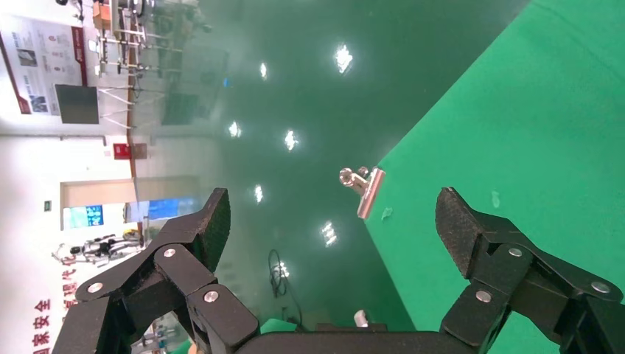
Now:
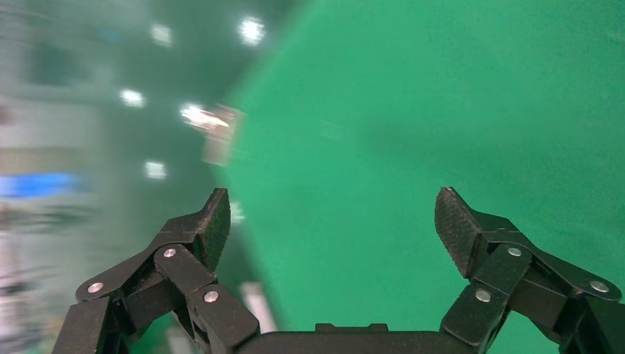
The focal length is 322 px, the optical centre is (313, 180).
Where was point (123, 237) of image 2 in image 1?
[302, 277]
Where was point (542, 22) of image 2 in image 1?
out of view
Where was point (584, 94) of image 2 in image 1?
out of view
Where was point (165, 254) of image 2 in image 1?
on the gripper
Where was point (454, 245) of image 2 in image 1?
on the gripper
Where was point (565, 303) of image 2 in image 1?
on the gripper
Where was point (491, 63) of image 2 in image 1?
out of view
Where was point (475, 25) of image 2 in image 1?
out of view
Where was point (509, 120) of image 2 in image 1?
out of view
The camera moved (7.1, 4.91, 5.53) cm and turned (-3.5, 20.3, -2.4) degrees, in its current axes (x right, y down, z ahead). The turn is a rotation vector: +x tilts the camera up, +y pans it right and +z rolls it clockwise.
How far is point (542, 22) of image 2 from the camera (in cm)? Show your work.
Same point in image 1: out of view, so can't triangulate
Depth by eye: about 17.0 cm
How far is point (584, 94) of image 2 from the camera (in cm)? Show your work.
Same point in image 1: out of view, so can't triangulate
Depth by eye: about 16.4 cm
